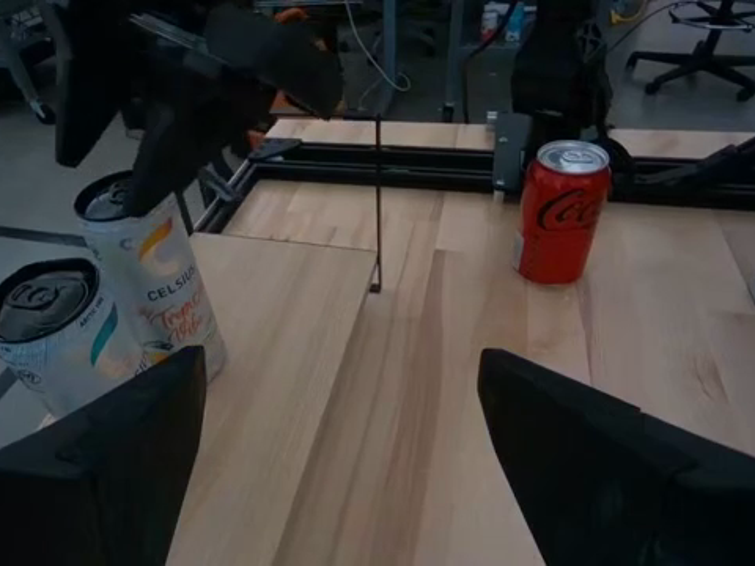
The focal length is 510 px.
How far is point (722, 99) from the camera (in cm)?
259.0
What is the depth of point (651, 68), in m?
2.972
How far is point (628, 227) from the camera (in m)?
0.535
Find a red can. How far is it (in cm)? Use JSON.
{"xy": [567, 186], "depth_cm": 40.7}
